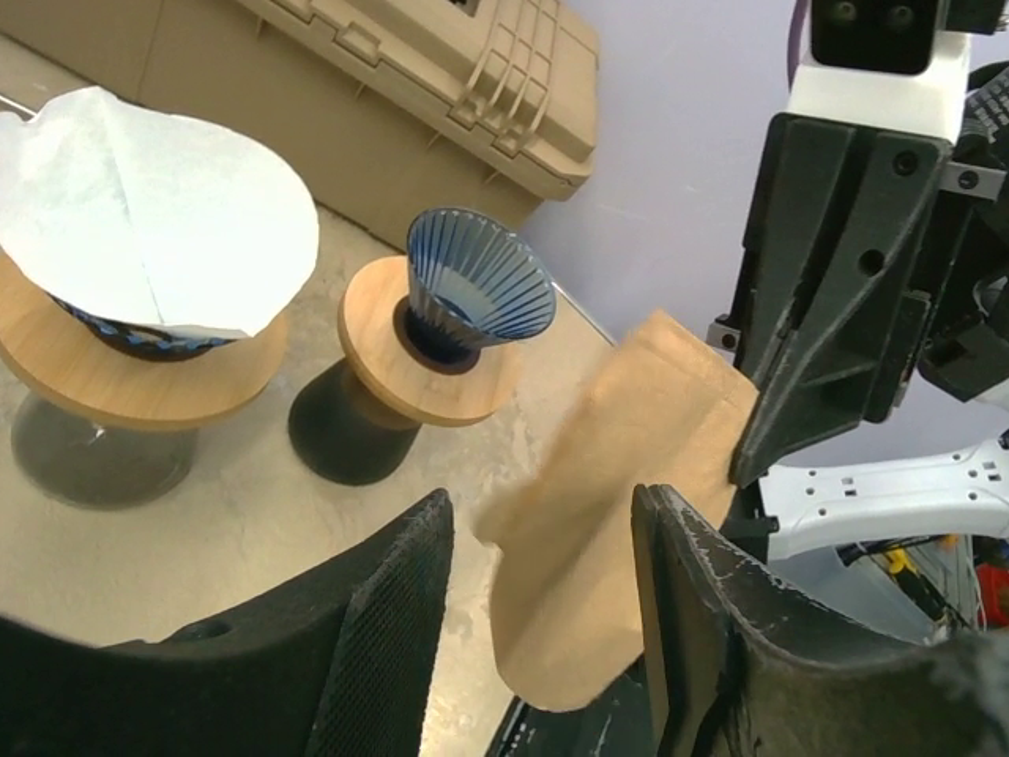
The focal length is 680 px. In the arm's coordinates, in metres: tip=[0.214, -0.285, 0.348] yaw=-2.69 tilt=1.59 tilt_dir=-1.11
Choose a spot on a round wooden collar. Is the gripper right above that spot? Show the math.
Round wooden collar: at (126, 393)
Spot straight below the gripper: below the image
Offset right in the image ≈ -0.104 m
Offset up in the image ≈ 0.111 m
Image right, in the arm's axes = (cos(yaw), sin(yaw)) = (cos(-2.69), sin(-2.69)) = (-0.900, -0.436)
Image up, in the arm's axes = (-sin(yaw), cos(yaw)) = (0.436, -0.900)
Move = offset right × image right + offset up × image up = -0.104 × (-0.900, -0.436) + 0.111 × (0.436, -0.900) = (0.142, -0.055) m
Target = tip + move = (0.214, -0.285) + (0.142, -0.055) = (0.356, -0.340) m
Distance to move = √(0.142² + (-0.055)²) = 0.152 m
Lined up (within 0.02 m)? 0.152 ≥ 0.02, so no
